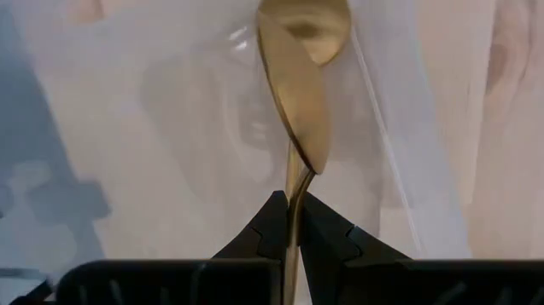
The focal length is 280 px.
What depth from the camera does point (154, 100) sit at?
155 millimetres

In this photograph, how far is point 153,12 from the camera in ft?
0.459

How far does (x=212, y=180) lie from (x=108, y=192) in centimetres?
7.6

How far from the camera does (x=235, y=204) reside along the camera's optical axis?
0.168 m

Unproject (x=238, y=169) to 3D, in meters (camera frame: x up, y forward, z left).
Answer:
(-0.010, 0.160, 0.019)

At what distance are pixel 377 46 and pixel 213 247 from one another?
15.1 centimetres

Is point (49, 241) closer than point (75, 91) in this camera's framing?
No

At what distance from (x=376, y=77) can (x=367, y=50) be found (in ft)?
0.044

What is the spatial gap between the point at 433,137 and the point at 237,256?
0.394ft

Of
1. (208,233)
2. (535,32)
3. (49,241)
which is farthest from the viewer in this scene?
(49,241)

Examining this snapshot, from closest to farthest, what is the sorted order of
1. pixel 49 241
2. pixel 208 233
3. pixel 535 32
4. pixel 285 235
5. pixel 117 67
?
pixel 285 235 < pixel 535 32 < pixel 117 67 < pixel 208 233 < pixel 49 241

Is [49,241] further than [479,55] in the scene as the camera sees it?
Yes

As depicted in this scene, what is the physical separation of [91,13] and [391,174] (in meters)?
0.180

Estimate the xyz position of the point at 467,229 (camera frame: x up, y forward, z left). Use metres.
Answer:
(-0.042, 0.149, -0.105)

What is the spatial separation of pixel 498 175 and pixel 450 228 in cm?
3.6

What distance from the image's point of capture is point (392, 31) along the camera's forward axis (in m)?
0.124

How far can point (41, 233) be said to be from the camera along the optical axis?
0.674 ft

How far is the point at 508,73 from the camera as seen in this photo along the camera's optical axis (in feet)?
0.401

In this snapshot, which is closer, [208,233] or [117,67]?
[117,67]

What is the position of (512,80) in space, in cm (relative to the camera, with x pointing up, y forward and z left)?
(3.2, 12.3, -10.7)

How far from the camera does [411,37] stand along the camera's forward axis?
124mm

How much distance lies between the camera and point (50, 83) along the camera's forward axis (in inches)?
6.42

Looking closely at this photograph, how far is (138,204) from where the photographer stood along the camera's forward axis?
18.0 centimetres
